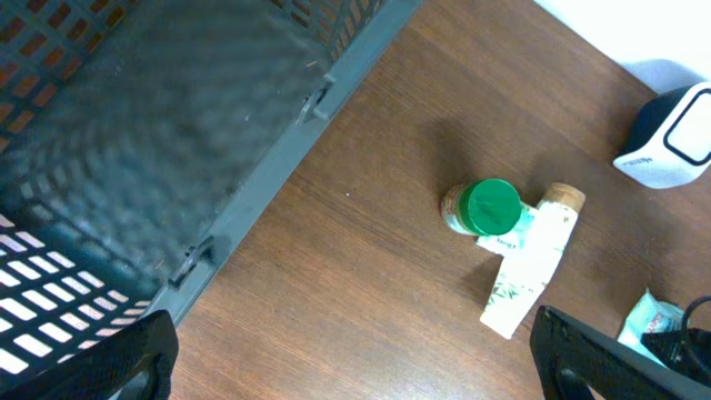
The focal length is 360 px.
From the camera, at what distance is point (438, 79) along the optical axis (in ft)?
1.630

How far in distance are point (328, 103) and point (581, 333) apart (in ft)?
0.567

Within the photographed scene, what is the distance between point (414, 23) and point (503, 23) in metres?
0.134

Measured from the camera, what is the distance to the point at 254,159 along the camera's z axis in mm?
450

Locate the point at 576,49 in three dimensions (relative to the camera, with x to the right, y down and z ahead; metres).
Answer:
(0.327, -0.226, 0.533)

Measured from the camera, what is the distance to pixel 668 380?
62 millimetres

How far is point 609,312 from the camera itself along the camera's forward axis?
1.703ft

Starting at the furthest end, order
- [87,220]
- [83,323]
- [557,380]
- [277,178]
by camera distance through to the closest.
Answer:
[87,220]
[83,323]
[277,178]
[557,380]

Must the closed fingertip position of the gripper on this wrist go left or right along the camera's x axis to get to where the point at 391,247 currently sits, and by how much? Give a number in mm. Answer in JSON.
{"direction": "right", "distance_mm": 46}

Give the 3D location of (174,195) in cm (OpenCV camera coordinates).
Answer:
(-22.0, -0.7, 43.3)

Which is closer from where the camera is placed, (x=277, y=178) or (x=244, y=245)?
(x=277, y=178)

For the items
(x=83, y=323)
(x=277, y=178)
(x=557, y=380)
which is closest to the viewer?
(x=557, y=380)

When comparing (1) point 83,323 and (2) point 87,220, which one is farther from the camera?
(2) point 87,220

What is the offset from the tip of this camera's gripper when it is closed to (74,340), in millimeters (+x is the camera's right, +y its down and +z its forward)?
(-234, 83, 202)

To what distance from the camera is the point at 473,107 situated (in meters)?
0.503

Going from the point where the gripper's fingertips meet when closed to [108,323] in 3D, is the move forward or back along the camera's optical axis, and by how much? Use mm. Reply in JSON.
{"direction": "forward", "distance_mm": 241}

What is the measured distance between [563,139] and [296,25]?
409 mm

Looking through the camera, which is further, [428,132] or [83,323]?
[428,132]

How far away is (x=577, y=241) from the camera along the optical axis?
0.517 meters

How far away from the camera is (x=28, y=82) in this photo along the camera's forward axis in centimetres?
38.1

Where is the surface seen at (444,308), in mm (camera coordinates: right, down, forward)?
(117, 144, 481)

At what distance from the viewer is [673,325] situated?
50.0 cm

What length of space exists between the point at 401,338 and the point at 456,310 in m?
0.082

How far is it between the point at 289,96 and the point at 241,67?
0.227 ft

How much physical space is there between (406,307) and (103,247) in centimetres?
37.4

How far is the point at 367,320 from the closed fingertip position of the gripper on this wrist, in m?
0.388

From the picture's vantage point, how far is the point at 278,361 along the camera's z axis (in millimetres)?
444
